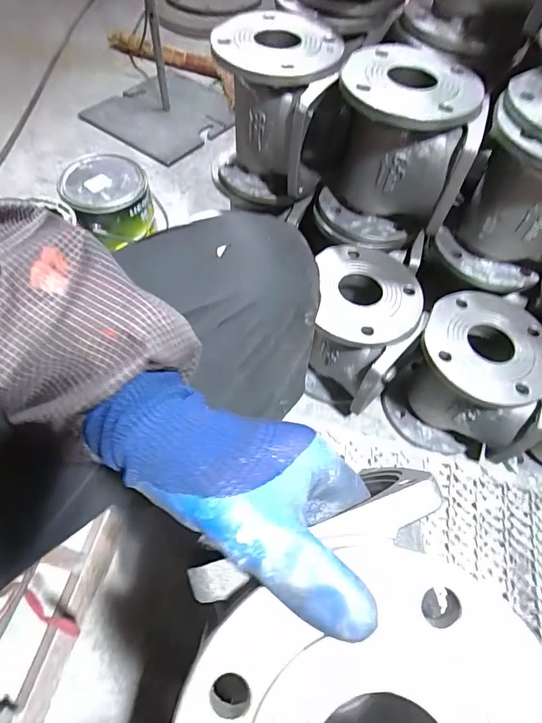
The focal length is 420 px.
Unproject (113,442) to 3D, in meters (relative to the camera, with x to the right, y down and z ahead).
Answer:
(-0.075, 0.038, 0.199)

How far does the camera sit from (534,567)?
1.403 ft

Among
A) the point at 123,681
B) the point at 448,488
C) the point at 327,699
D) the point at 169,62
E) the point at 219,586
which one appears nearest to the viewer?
the point at 327,699

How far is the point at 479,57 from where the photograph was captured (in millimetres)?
537

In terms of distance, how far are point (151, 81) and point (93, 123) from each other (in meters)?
0.228

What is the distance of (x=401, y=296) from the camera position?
1.964 feet

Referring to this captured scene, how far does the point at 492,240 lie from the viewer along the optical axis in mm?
580

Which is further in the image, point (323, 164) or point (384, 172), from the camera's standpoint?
point (323, 164)

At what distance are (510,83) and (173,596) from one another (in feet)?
2.535

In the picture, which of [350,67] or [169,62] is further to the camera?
[169,62]

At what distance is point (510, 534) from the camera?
44.2cm

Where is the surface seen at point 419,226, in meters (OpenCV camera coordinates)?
(0.233, -0.212, 0.655)

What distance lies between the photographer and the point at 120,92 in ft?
3.871

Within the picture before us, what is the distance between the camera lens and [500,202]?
55.5 centimetres

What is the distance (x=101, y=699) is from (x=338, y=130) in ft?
2.770

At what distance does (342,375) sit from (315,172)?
1.076ft

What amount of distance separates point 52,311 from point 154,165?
937 mm

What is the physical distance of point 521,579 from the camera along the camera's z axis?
41.9 cm

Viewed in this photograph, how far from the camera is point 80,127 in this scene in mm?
1105

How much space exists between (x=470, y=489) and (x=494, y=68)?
1.728 ft

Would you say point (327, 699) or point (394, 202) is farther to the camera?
point (394, 202)

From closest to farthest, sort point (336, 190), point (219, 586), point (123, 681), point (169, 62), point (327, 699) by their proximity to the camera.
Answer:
point (327, 699) < point (219, 586) < point (123, 681) < point (336, 190) < point (169, 62)

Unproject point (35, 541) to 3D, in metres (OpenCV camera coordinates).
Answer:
(-0.161, 0.123, 0.286)
